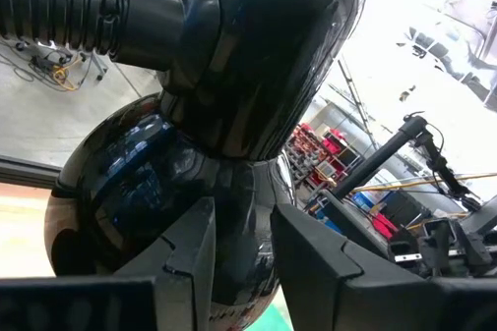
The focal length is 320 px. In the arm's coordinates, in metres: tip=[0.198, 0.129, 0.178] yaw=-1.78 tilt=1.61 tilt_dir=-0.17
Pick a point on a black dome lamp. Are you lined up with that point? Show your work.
Black dome lamp: pixel (156, 203)
Going straight down, the gripper lands at: (245, 213)
Offset right in the picture ≈ -0.026 m
Offset up in the picture ≈ -0.001 m
Picture right, in the arm's axes = (cos(yaw), sin(yaw)) = (cos(-1.78), sin(-1.78)) = (-0.208, -0.978)
Picture up, in the arm's axes = (-sin(yaw), cos(yaw)) = (0.978, -0.208)
Move = offset right × picture right + offset up × picture up = -0.026 × (-0.208, -0.978) + (-0.001) × (0.978, -0.208) = (0.004, 0.026) m
Goal = tip + move = (0.198, 0.129) + (0.004, 0.026) = (0.202, 0.155) m
Distance to move = √(0.004² + 0.026²) = 0.026 m
Lined up (within 0.02 m)? 0.026 ≥ 0.02, so no
